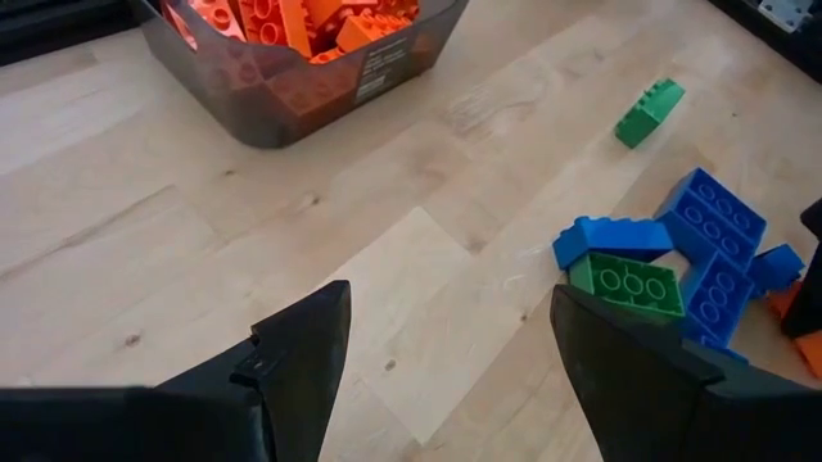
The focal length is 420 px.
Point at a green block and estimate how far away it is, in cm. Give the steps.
Location: (637, 284)
Endpoints: (579, 260), (682, 303)
Size in the image = √((682 - 579)² + (303 - 260)²) = 112 px
Actual size ≈ 7.1 cm
Distance from the camera = focal length · actual size / size in the image = 420 · 7.1 / 112 = 26.6 cm
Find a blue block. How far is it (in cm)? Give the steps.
Location: (632, 239)
Endpoints: (553, 245), (667, 234)
Size in the image = √((667 - 553)² + (245 - 234)²) = 115 px
Actual size ≈ 7.2 cm
Distance from the camera = focal length · actual size / size in the image = 420 · 7.2 / 115 = 26.3 cm
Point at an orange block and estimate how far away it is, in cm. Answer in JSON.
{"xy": [366, 27], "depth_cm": 25.8}
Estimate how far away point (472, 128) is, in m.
0.309
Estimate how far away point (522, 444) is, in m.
0.213
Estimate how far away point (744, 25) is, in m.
0.515
